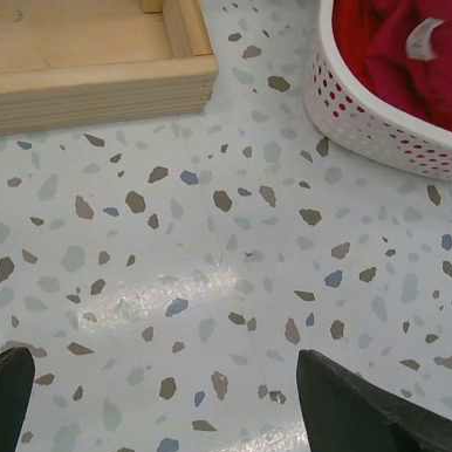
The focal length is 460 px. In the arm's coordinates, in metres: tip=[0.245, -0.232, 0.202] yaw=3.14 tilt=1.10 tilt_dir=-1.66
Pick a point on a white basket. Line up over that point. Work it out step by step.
White basket: pixel (343, 110)
Spot straight below the gripper: (129, 382)
Error right in the image ~ 0.156 m
Error up in the image ~ 0.205 m
Image right, in the arm's axes = (cos(yaw), sin(yaw)) = (cos(3.14), sin(3.14)) = (-1.000, 0.002)
Image up, in the arm's axes = (-sin(yaw), cos(yaw)) = (-0.002, -1.000)
Move = error right * image right + error up * image up = 0.156 * (-1.000, 0.002) + 0.205 * (-0.002, -1.000) = (-0.156, -0.205) m
New position = tip + move = (0.245, -0.232) + (-0.156, -0.205) = (0.089, -0.437) m
Length of the move = sqrt((-0.156)**2 + (-0.205)**2) = 0.258 m
Already lined up (within 0.02 m)? 0.258 >= 0.02, so no
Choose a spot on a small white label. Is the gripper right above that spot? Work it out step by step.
Small white label: pixel (419, 49)
Spot straight below the gripper: (129, 382)
Error right in the image ~ 0.192 m
Error up in the image ~ 0.227 m
Image right, in the arm's axes = (cos(yaw), sin(yaw)) = (cos(3.14), sin(3.14)) = (-1.000, 0.002)
Image up, in the arm's axes = (-sin(yaw), cos(yaw)) = (-0.002, -1.000)
Move = error right * image right + error up * image up = 0.192 * (-1.000, 0.002) + 0.227 * (-0.002, -1.000) = (-0.192, -0.227) m
New position = tip + move = (0.245, -0.232) + (-0.192, -0.227) = (0.053, -0.459) m
Length of the move = sqrt((-0.192)**2 + (-0.227)**2) = 0.297 m
Lined up (within 0.02 m)? 0.297 >= 0.02, so no
